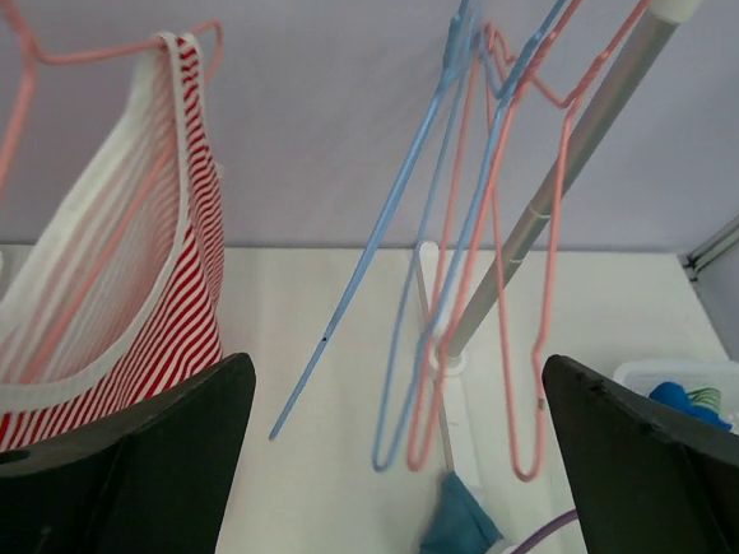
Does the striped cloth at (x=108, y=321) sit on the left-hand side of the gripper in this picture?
Yes.
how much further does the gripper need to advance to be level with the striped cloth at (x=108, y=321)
Roughly 111 millimetres.
